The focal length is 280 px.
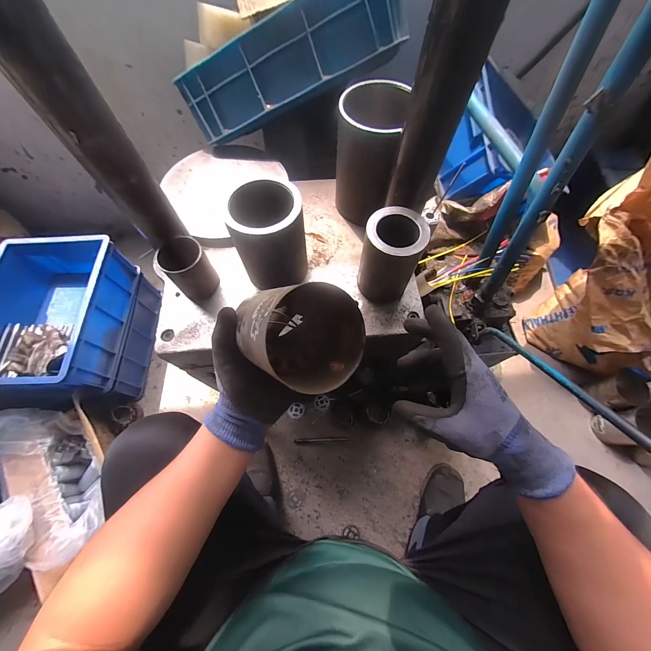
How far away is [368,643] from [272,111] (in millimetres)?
793

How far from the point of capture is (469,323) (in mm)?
589

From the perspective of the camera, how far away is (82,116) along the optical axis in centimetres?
29.0

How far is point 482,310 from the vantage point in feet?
1.895

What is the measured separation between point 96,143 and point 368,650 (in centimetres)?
58.9

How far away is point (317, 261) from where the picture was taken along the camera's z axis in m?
0.527

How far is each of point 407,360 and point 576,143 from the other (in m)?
0.320

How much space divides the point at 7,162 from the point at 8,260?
1.268 feet

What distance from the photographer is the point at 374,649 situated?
0.256 meters

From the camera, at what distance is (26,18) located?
0.752 ft

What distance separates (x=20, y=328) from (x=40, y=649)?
0.812 m

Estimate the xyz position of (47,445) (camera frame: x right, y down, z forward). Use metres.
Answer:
(-0.706, 0.304, 0.705)

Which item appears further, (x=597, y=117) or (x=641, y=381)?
(x=641, y=381)

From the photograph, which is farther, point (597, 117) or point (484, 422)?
point (597, 117)

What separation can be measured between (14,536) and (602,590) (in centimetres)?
97.5

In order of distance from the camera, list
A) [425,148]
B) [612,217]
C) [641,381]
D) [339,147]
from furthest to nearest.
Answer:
1. [641,381]
2. [612,217]
3. [339,147]
4. [425,148]

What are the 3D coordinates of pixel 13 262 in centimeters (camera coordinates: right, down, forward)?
(-82.8, -16.7, 73.6)

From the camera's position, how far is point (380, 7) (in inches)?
17.66

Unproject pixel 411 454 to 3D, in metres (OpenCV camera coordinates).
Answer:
(0.244, 0.365, 0.787)

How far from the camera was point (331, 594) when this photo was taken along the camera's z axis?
1.009ft

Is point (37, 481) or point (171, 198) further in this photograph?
point (37, 481)

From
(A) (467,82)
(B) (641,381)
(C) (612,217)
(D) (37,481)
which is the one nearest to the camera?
(A) (467,82)

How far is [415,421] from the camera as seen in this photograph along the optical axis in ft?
0.937
